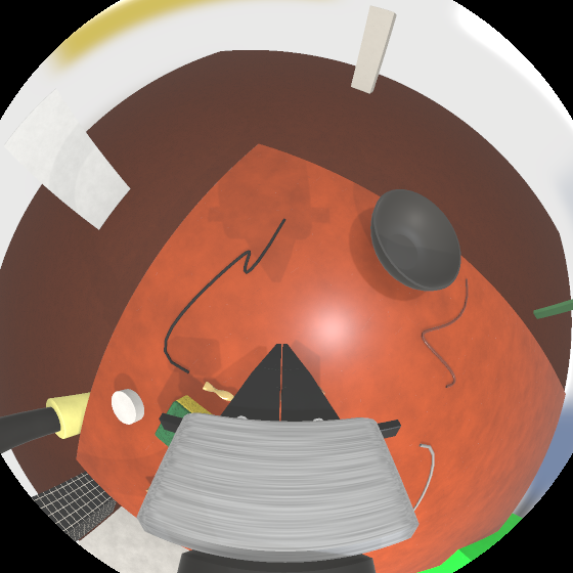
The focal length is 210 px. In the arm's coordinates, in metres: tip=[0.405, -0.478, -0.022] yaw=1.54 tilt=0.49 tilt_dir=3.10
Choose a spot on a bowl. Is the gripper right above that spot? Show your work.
Bowl: pixel (414, 240)
Spot straight below the gripper: (281, 346)
Error right in the image ≈ 0.206 m
Error up in the image ≈ 0.154 m
Image right, in the arm's axes = (cos(yaw), sin(yaw)) = (cos(1.54), sin(1.54)) = (0.031, 1.000)
Image up, in the arm's axes = (-sin(yaw), cos(yaw)) = (-1.000, 0.031)
Move = error right * image right + error up * image up = 0.206 * (0.031, 1.000) + 0.154 * (-1.000, 0.031) = (-0.148, 0.211) m
Goal = tip + move = (0.405, -0.478) + (-0.148, 0.211) = (0.257, -0.267) m
Distance to move = sqrt((-0.148)^2 + 0.211^2) = 0.258 m
Lined up (within 0.02 m)? 0.258 >= 0.02, so no
